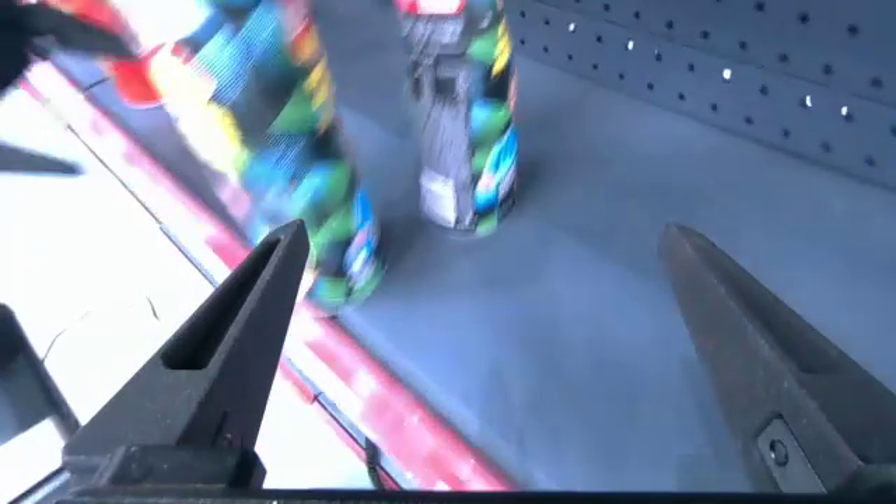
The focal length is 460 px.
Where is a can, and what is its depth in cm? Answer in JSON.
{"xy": [462, 79], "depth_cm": 20.5}
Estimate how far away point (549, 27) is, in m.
0.389
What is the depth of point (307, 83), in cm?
16.9
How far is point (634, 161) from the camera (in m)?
0.323
